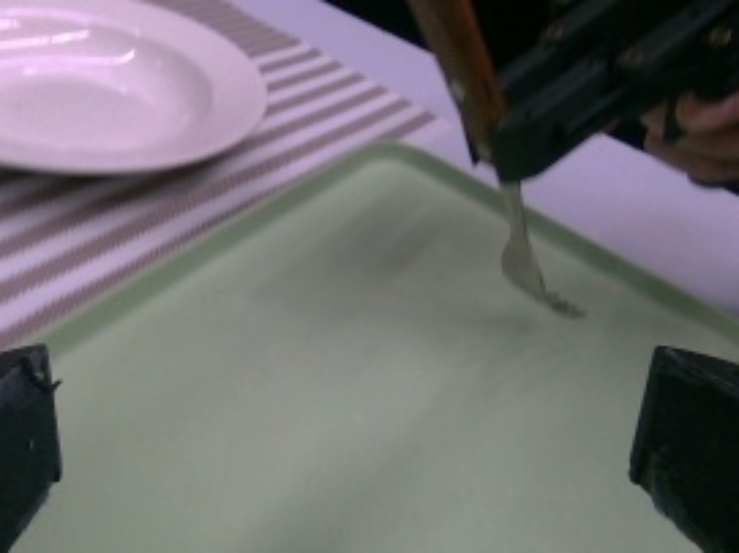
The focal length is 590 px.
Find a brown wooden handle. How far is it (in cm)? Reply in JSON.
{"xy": [470, 91], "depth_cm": 18.4}
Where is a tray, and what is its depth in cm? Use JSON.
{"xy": [344, 488], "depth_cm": 21.1}
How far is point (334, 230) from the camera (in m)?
0.31
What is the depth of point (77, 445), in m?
0.20
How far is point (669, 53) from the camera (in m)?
0.18
